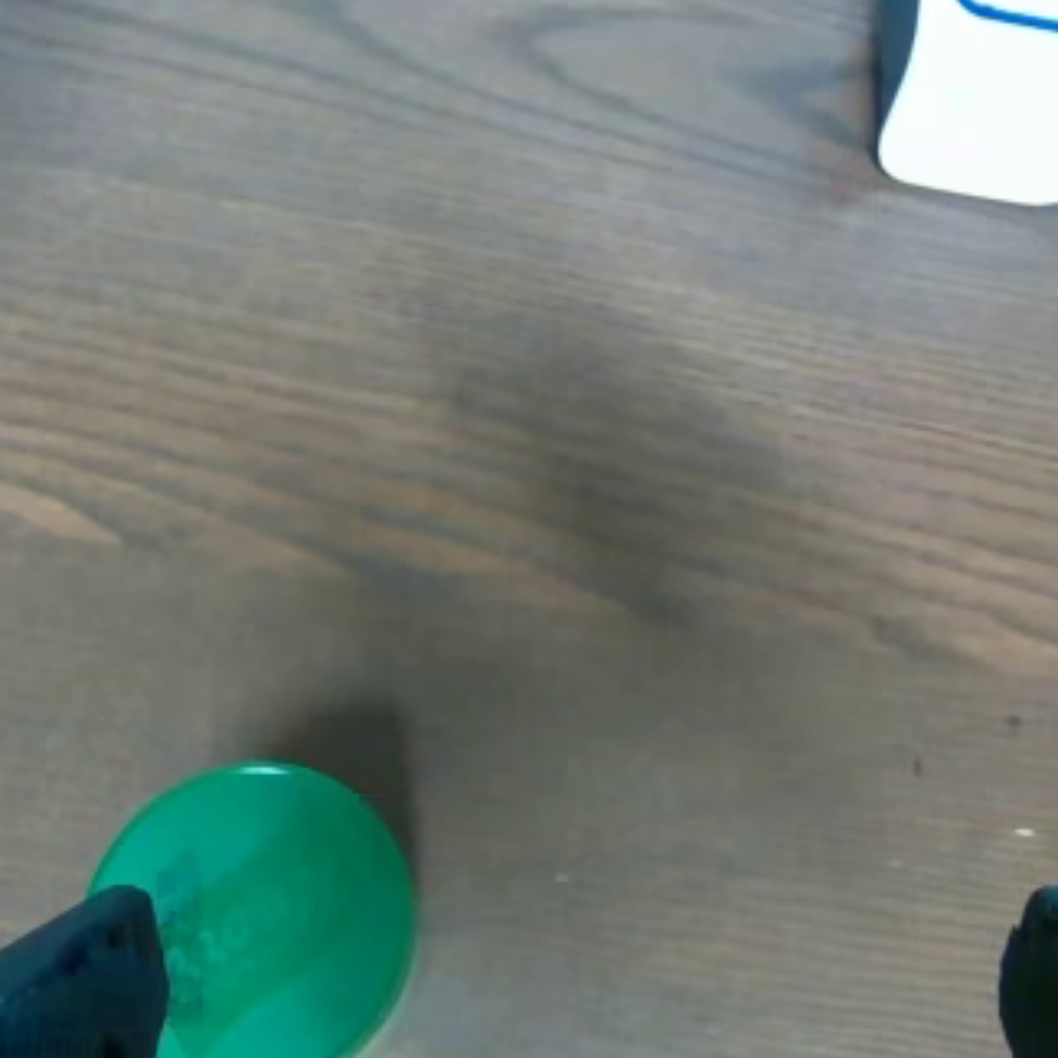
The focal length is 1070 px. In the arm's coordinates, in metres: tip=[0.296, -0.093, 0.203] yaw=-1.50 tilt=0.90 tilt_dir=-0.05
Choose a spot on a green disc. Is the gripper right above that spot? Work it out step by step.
Green disc: at (259, 853)
Where the gripper would land: (454, 1025)
Error right in the image ≈ -0.045 m
Error up in the image ≈ 0.028 m
Image right, in the arm's axes = (cos(yaw), sin(yaw)) = (cos(-1.50), sin(-1.50)) = (0.071, -0.997)
Image up, in the arm's axes = (-sin(yaw), cos(yaw)) = (0.997, 0.071)
Move = error right × image right + error up × image up = -0.045 × (0.071, -0.997) + 0.028 × (0.997, 0.071) = (0.025, 0.047) m
New position = tip + move = (0.296, -0.093) + (0.025, 0.047) = (0.321, -0.046) m
Distance to move = √(0.025² + 0.047²) = 0.053 m
Lined up (within 0.02 m)? 0.053 ≥ 0.02, so no
